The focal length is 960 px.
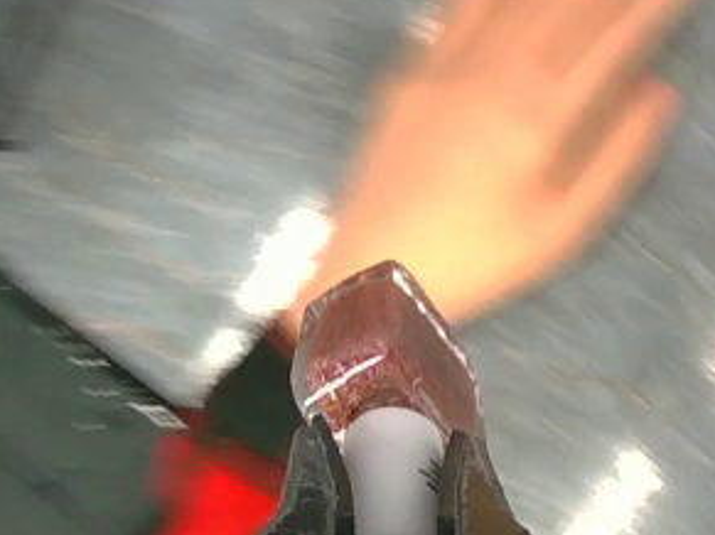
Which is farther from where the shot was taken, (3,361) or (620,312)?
(3,361)

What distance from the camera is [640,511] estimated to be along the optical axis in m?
0.347

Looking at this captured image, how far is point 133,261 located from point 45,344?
0.055m

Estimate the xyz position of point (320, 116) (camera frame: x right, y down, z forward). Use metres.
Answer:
(-0.013, -0.057, 0.368)

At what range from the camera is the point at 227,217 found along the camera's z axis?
38.2 cm

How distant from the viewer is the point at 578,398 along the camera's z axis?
0.349 m

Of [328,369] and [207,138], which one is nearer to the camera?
[328,369]

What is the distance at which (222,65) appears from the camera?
1.237ft

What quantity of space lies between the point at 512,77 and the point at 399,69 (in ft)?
0.168

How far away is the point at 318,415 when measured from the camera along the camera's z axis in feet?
0.493

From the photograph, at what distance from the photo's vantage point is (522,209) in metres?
0.320

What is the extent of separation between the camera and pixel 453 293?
327mm

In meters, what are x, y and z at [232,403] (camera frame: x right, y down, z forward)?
(-0.043, 0.047, 0.332)

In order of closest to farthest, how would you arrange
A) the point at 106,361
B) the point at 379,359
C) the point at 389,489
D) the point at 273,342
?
the point at 389,489, the point at 379,359, the point at 273,342, the point at 106,361

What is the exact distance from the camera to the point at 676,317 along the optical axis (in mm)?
337

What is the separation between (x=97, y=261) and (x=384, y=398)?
0.271 m

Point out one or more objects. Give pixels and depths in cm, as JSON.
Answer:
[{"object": "small pink nail polish bottle", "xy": [386, 357], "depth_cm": 15.6}]

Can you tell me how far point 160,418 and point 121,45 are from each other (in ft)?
0.492
